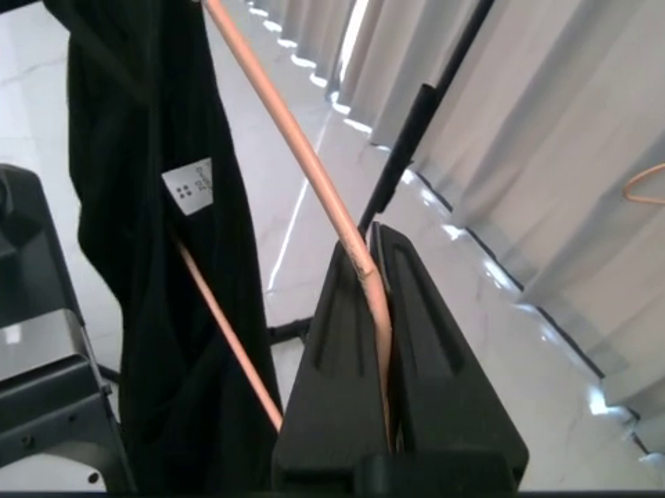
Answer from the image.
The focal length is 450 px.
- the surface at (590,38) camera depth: 1.087 meters
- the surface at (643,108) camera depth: 1.017 meters
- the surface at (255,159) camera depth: 1.688 meters
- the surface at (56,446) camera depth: 0.358 meters
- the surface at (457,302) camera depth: 1.494 meters
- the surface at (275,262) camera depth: 1.389 meters
